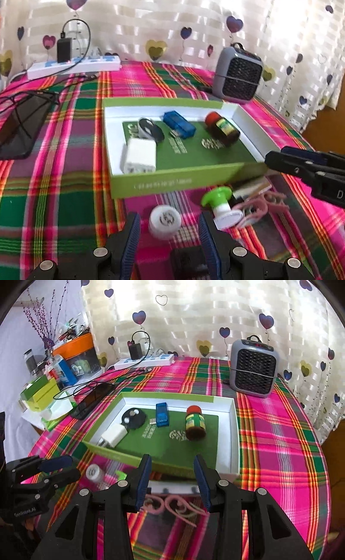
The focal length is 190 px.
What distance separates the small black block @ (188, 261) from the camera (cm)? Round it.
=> Looking through the camera, the small black block @ (188, 261) is about 12 centimetres away.
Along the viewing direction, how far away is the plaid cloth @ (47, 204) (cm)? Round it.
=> The plaid cloth @ (47, 204) has a depth from the camera of 14 centimetres.
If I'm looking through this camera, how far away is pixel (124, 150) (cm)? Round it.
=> Looking through the camera, pixel (124, 150) is about 22 centimetres away.
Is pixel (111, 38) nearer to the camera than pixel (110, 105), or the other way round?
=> Of pixel (110, 105) and pixel (111, 38), the shallower in depth is pixel (110, 105).
